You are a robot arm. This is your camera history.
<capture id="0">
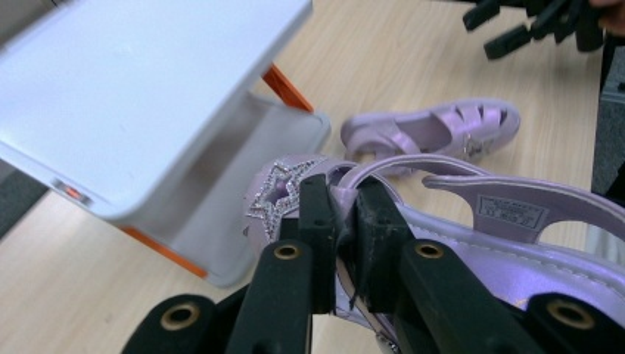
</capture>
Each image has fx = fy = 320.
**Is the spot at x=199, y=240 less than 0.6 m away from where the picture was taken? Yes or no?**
Yes.

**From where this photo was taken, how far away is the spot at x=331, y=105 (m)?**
0.430 m.

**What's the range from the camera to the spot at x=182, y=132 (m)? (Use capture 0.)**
0.217 m.

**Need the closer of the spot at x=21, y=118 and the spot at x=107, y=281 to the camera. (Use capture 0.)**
The spot at x=21, y=118.

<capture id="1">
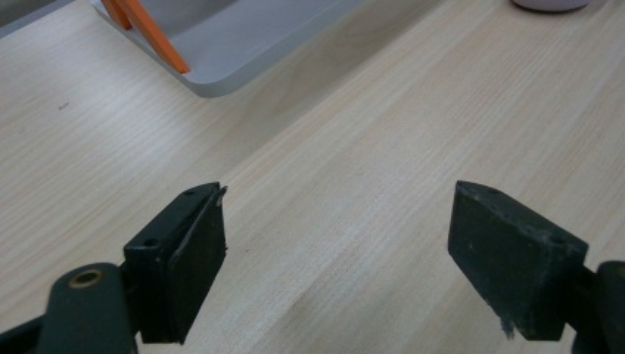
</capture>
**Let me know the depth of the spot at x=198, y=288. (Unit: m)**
0.078 m.

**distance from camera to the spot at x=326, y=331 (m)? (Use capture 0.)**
0.294 m.

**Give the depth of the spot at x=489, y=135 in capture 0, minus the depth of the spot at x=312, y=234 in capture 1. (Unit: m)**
0.155 m.

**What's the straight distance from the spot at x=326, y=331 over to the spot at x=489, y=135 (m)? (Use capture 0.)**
0.241 m.

